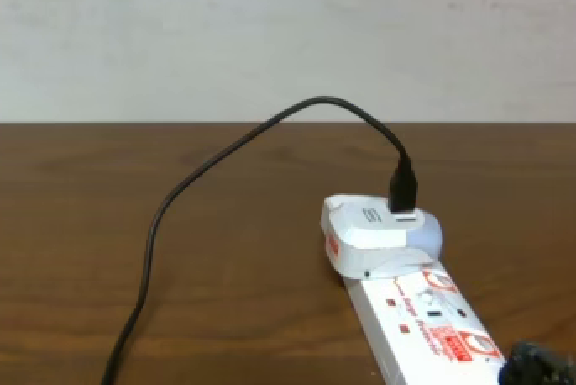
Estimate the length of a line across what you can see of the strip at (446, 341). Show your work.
True span ≈ 6.3 cm
Edge pixels: (380, 371), (483, 325)
Span in the image = √((483 - 380)² + (371 - 325)²) = 113 px
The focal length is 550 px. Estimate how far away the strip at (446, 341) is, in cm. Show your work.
Depth = focal length · true span / span in the image = 550 · 6.3 / 113 = 30.7 cm
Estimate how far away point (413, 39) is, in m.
0.58
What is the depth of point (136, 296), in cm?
36.2
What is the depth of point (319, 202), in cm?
46.5
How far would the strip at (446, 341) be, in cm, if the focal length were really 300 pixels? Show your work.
Depth = focal length · true span / span in the image = 300 · 6.3 / 113 = 16.7 cm
